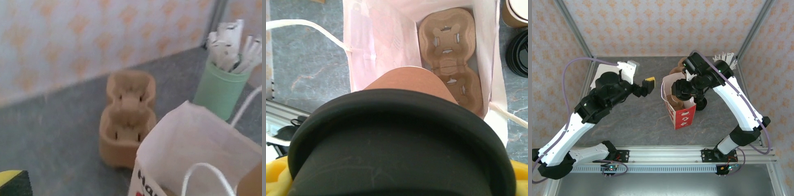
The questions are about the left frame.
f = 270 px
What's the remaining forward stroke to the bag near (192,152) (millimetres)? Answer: approximately 242 millimetres
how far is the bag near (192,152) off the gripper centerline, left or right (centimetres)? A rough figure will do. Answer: right 6 centimetres
